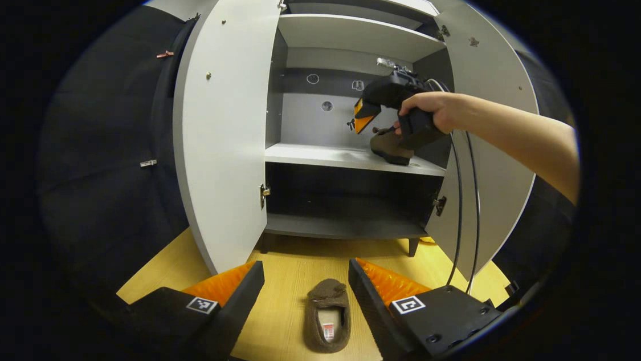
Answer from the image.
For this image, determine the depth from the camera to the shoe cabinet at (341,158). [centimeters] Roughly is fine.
Around 43 cm.
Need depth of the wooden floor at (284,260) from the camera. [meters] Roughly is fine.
0.48 m from the camera.
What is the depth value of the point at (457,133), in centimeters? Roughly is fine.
That's 35 cm.
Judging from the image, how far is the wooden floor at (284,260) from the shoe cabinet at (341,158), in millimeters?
I'd say 365 mm.
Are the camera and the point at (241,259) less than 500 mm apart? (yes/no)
Yes
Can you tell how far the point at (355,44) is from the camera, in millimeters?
461 mm.
